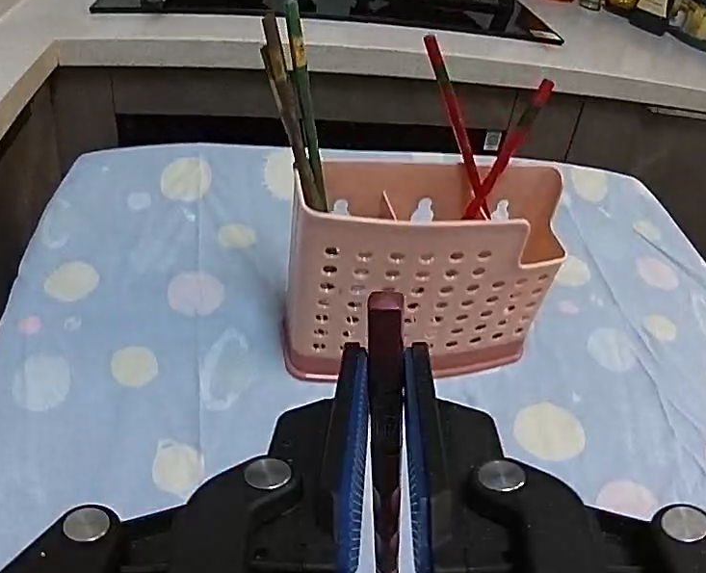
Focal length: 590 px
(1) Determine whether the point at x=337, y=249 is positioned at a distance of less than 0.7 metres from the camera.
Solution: yes
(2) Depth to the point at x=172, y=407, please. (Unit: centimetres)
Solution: Roughly 38.1 centimetres from the viewpoint.
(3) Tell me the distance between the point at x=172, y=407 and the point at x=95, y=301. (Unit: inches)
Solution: 4.7 inches or so.
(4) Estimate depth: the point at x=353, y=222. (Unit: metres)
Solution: That's 0.324 metres.
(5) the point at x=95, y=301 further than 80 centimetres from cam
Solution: no
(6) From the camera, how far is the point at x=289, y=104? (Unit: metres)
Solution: Around 0.331 metres.
